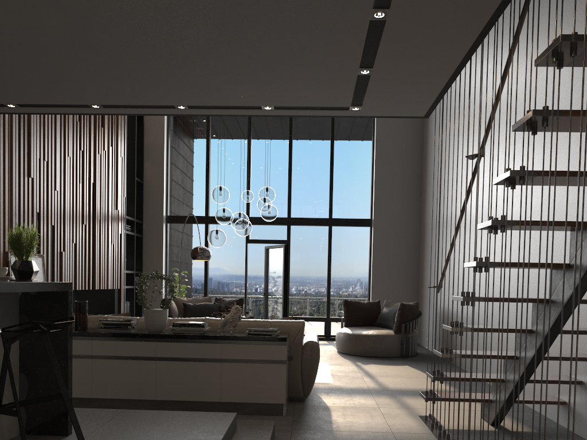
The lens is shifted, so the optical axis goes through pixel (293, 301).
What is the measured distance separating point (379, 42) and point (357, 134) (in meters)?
7.57

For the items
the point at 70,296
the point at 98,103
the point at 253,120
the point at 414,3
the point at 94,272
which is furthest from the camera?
the point at 253,120

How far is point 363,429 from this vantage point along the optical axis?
407cm

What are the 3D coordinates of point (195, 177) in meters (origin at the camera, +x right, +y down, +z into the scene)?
(-2.05, -2.59, 10.51)

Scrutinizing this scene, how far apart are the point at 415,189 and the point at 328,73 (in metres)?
6.97

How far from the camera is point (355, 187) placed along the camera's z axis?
10.4 metres

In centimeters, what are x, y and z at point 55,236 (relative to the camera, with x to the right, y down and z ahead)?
(-308, -84, 649)

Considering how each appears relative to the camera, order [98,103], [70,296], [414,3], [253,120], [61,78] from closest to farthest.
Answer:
[414,3], [70,296], [61,78], [98,103], [253,120]

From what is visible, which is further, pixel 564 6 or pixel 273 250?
pixel 273 250

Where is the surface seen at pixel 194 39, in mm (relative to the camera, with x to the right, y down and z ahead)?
(-606, -1599, 3056)

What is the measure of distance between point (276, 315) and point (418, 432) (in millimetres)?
6989

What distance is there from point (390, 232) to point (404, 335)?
280cm

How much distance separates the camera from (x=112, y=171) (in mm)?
8285

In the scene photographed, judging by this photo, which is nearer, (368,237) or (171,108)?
(171,108)

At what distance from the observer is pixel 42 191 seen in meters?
6.14

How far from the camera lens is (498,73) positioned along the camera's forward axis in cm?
599

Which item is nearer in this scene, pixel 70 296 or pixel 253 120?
pixel 70 296

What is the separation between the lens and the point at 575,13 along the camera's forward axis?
82.6 inches

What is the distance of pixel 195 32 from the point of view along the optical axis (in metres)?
2.98

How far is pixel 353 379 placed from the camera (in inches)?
243

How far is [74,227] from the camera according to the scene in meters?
7.00

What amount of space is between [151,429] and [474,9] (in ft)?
9.92

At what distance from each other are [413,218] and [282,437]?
730 centimetres
